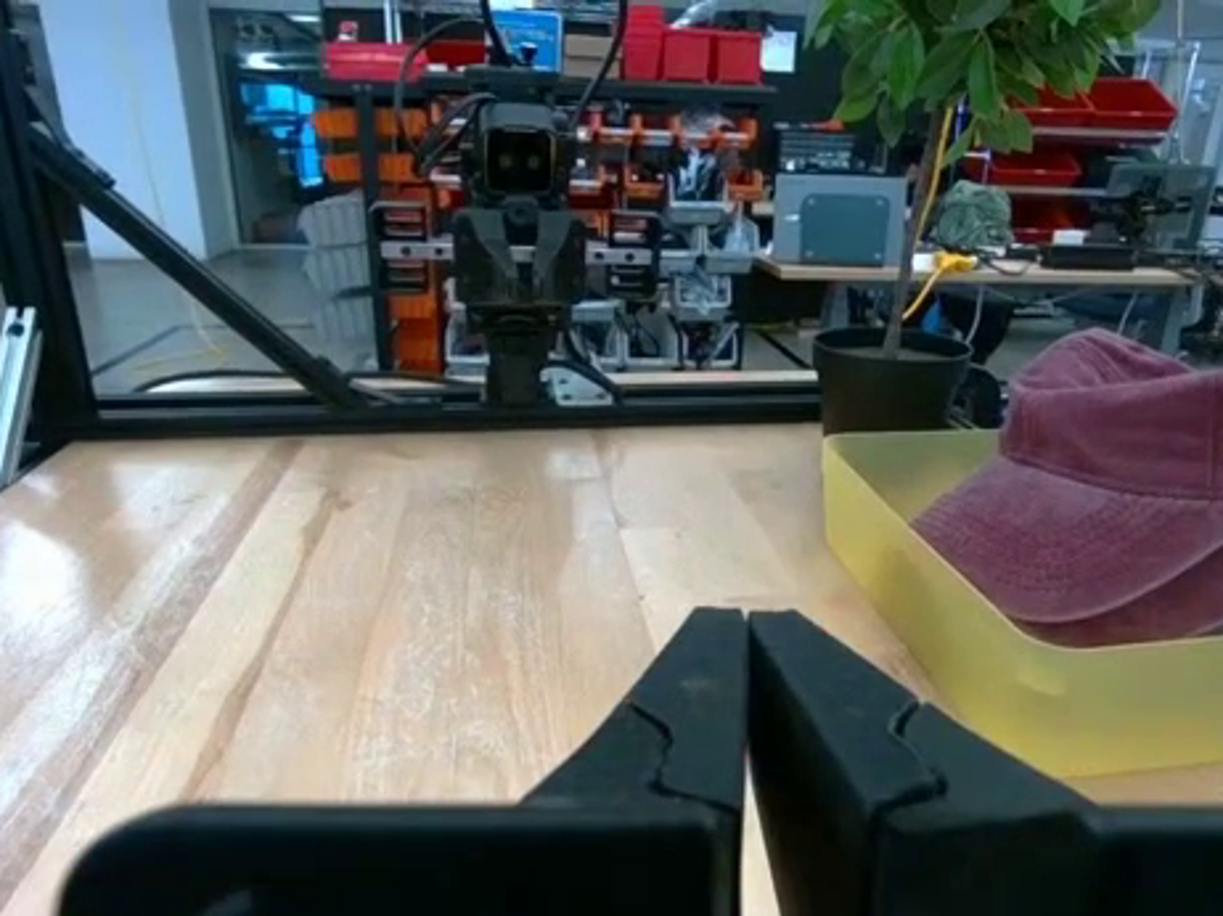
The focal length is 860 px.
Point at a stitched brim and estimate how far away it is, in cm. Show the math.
Location: (1062, 546)
Opposite edges: (1073, 620), (1096, 487)
Apparent span = √((1096 - 1073)² + (620 - 487)²) = 135 px
Real span ≈ 6.2 cm
Depth = focal length · real span / apparent span = 860 · 6.2 / 135 = 39.5 cm
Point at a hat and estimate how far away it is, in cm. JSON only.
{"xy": [1163, 459], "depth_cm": 37.2}
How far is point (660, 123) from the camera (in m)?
2.297
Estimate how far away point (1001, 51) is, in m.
0.501
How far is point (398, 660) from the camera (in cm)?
41.6
